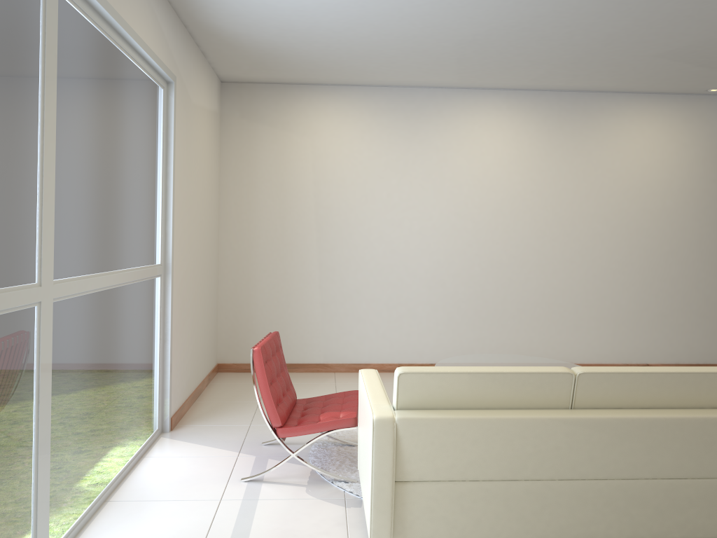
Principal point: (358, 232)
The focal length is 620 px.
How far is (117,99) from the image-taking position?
361 cm

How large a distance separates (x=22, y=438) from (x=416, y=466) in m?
1.62

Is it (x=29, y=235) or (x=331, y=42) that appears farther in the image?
(x=331, y=42)

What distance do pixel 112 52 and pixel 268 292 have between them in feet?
12.3

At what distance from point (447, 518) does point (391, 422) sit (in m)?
0.52

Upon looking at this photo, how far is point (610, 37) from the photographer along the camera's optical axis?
520cm

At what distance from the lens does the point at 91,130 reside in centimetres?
322

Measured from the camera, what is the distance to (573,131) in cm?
704

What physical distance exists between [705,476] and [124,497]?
9.78ft

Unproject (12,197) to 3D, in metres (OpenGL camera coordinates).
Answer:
(-1.35, 0.13, -2.41)

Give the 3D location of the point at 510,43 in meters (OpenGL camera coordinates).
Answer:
(1.32, 1.64, -5.38)

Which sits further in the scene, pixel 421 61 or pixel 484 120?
pixel 484 120

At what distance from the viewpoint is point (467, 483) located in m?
2.66

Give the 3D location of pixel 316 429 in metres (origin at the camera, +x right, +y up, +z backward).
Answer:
(-0.26, -1.19, -3.75)

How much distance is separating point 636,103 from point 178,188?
5.22 metres

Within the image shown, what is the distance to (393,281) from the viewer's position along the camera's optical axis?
22.7 ft

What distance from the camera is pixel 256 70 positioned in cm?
636

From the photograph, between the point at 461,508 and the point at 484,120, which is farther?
the point at 484,120

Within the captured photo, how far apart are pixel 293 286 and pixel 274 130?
68.1 inches

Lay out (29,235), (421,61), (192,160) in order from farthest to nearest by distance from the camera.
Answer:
(421,61) > (192,160) > (29,235)

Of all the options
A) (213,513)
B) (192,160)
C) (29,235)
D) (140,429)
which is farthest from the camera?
(192,160)

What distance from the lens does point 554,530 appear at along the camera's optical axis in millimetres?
2730

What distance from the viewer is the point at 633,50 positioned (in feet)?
18.2
